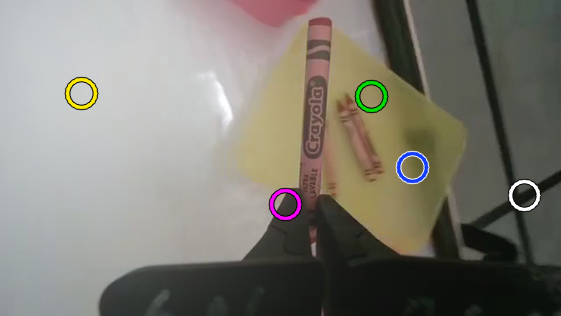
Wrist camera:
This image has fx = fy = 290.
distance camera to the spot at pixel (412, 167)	27.5 cm
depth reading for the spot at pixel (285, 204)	9.3 cm
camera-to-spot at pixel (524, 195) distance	141.8 cm
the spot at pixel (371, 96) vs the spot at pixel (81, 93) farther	the spot at pixel (371, 96)
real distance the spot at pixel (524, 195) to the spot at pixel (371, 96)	163.1 cm
